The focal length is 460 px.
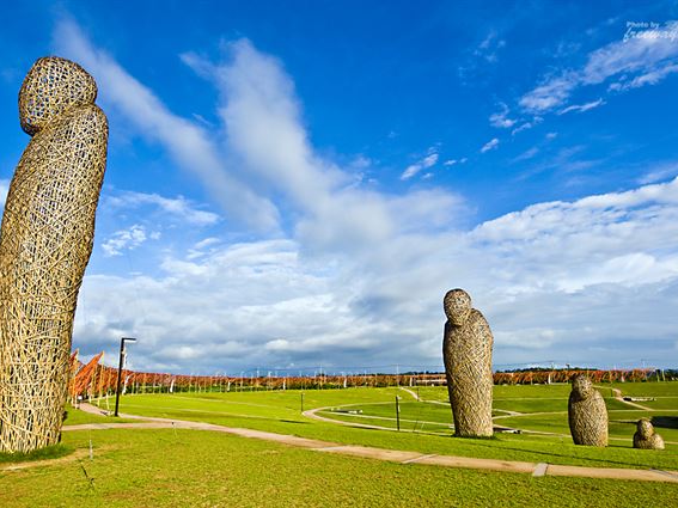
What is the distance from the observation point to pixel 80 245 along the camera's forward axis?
11149 mm

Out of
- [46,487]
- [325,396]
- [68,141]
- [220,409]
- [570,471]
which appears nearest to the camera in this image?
[46,487]

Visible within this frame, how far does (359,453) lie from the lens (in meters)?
11.8

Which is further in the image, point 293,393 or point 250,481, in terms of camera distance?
point 293,393

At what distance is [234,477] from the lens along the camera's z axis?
28.2ft

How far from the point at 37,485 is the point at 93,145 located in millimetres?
7858

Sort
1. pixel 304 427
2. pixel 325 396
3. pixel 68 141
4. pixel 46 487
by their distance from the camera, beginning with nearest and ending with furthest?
pixel 46 487 → pixel 68 141 → pixel 304 427 → pixel 325 396

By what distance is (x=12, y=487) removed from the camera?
7.76m

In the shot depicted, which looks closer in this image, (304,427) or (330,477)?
(330,477)

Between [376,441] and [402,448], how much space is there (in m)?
1.84

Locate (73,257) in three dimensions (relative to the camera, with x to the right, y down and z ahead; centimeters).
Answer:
(-640, 9, 1096)

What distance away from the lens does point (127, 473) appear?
8814 mm

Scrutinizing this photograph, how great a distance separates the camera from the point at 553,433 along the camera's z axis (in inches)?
1086

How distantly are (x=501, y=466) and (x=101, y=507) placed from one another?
7.67m

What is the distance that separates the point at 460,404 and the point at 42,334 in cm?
1375

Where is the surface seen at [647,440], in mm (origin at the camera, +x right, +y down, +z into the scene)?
(10781, 6536, 16563)

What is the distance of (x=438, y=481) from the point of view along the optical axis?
8.30 m

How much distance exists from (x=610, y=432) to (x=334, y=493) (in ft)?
94.5

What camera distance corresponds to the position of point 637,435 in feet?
55.4

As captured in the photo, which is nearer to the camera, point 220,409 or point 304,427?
point 304,427

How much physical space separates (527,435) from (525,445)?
39.4 ft

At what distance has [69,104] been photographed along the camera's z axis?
476 inches

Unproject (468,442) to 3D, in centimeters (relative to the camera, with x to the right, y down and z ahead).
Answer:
(394, 578, 1428)
